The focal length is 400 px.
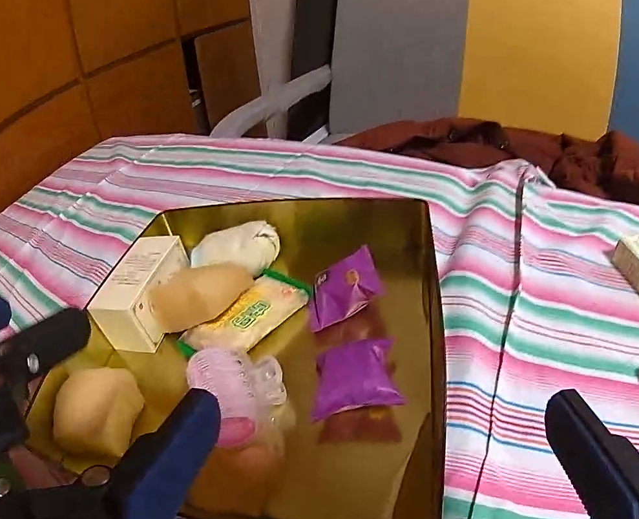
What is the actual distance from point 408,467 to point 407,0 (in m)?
1.04

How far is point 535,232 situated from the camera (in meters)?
0.36

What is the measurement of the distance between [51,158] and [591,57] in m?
1.34

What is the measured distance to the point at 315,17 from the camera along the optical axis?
1.07m

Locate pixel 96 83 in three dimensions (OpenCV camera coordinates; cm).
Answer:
(-63.4, -48.2, 89.8)

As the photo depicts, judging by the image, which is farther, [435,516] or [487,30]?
[487,30]

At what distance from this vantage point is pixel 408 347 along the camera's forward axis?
0.925 ft

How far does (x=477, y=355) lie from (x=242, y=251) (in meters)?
0.21

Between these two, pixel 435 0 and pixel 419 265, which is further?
pixel 435 0

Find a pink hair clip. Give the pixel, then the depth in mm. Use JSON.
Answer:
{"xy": [230, 379], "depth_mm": 238}

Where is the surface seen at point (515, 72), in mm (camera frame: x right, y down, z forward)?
(449, -457, 790)

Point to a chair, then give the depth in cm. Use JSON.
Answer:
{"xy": [538, 42], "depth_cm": 72.9}

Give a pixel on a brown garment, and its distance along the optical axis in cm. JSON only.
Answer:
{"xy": [577, 159], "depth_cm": 65.0}

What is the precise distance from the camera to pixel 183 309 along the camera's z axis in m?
0.29

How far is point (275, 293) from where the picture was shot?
0.32 metres

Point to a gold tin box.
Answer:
[435, 404]

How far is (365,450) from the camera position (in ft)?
0.74

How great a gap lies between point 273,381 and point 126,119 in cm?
108.3

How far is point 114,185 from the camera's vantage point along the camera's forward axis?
612mm

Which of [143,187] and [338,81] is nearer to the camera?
[143,187]

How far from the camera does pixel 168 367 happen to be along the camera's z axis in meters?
0.30
